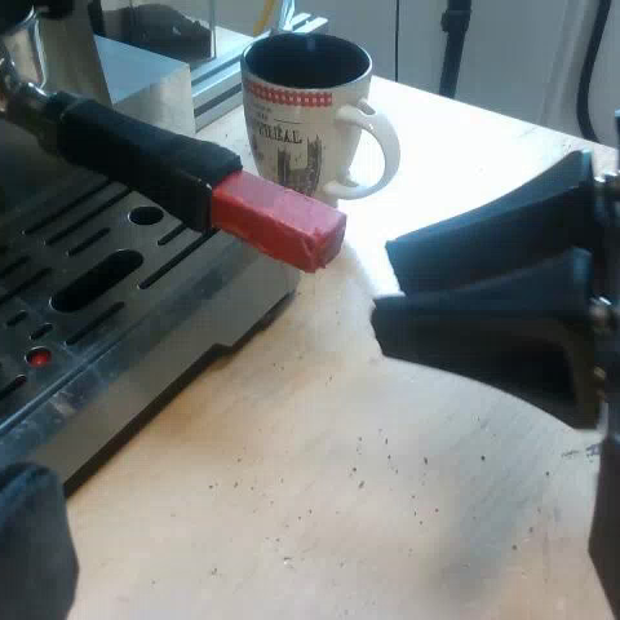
The breadth of the mug is about 7.8 centimeters.
